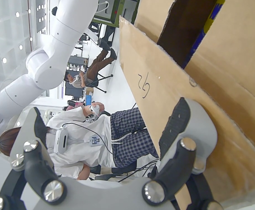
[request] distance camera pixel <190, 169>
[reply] That's 7.0 cm.
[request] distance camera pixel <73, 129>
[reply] That's 89.2 cm.
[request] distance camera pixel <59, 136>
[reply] That's 79.7 cm.
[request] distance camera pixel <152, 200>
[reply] That's 5.5 cm.
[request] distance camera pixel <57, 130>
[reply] That's 84.5 cm.
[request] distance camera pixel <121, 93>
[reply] That's 234.2 cm.
